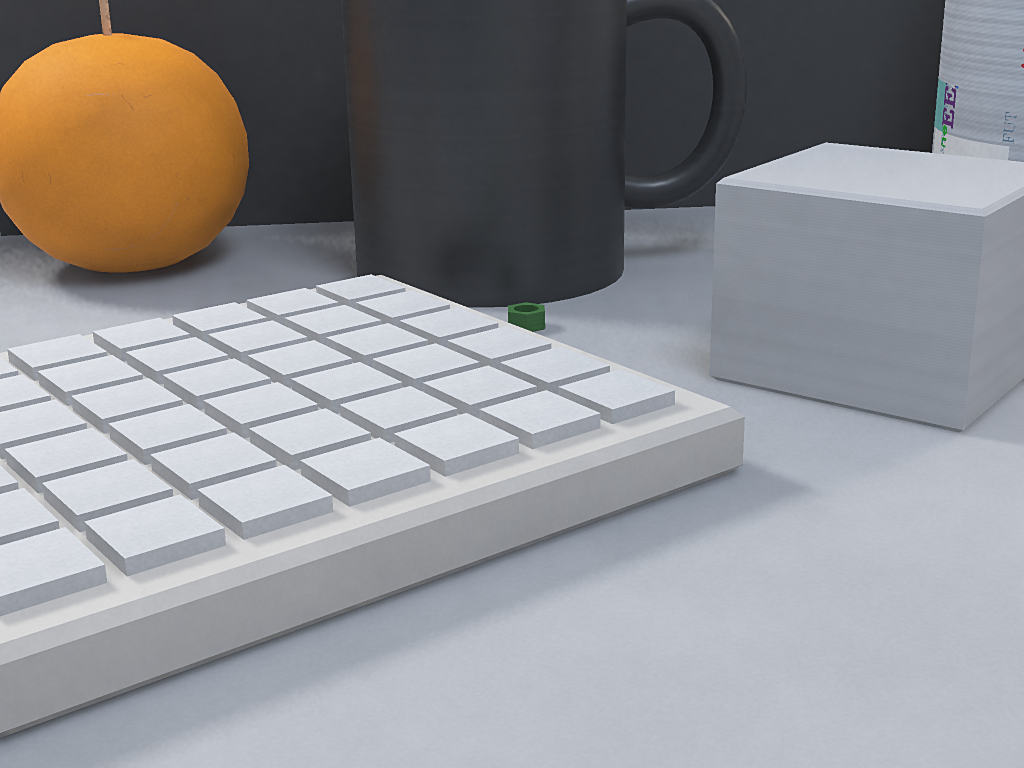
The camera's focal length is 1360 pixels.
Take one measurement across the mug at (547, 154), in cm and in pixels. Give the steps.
Physical size ≈ 11.2 cm
Edge pixels: (350, 154), (729, 154)
Size in pixels = 729 − 350 = 379 px
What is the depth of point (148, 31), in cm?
44.8
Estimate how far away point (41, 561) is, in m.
0.20
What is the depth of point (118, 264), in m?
0.40
